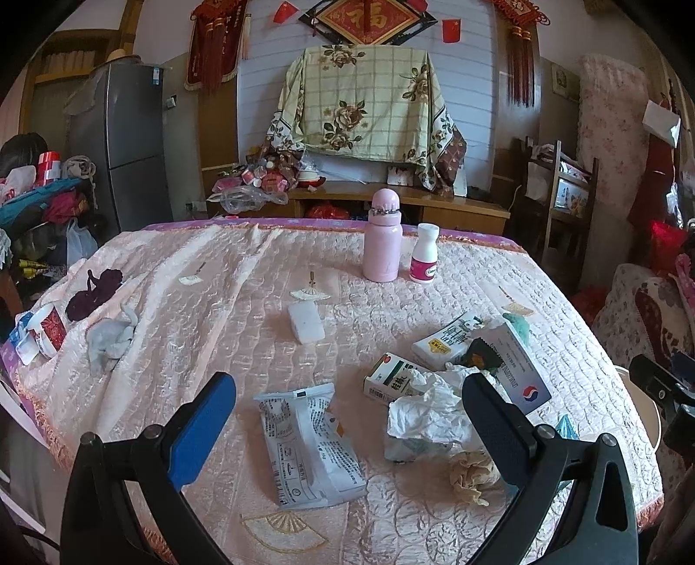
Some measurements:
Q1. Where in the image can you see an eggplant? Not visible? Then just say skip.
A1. skip

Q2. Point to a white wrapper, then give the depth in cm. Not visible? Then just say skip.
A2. (311, 443), 20.3 cm

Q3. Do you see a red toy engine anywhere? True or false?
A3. false

